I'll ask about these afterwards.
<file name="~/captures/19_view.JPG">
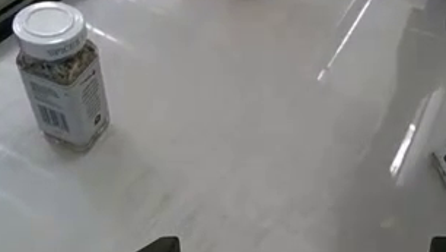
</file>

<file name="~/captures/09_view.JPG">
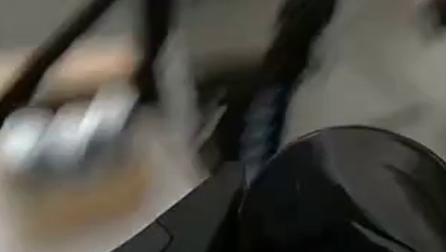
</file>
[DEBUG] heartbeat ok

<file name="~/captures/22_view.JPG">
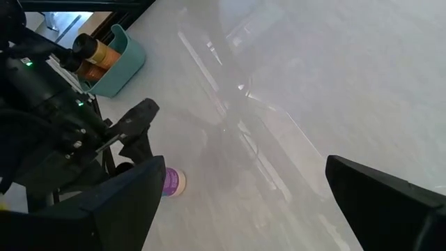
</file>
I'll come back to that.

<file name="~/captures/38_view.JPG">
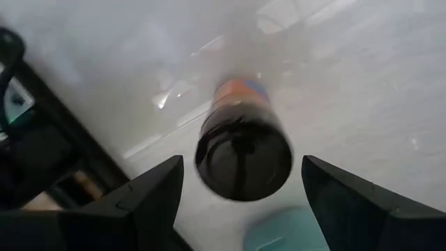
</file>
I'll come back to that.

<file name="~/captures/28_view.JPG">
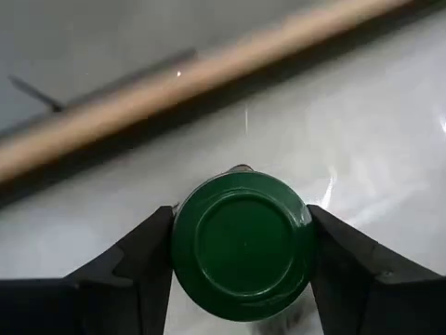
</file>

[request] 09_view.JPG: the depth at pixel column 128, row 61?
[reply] The camera is 74.5 cm from pixel column 128, row 61.
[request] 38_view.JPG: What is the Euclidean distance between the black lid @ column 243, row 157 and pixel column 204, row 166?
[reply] Approximately 1.9 cm.
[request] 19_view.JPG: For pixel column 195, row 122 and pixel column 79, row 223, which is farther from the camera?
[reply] Pixel column 195, row 122, by depth.
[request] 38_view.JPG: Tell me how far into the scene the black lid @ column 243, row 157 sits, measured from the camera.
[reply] I'd estimate 10.0 cm.
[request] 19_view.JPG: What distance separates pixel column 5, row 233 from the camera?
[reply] Around 34.3 cm.
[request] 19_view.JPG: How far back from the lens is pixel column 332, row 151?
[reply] Depth: 41.1 cm.
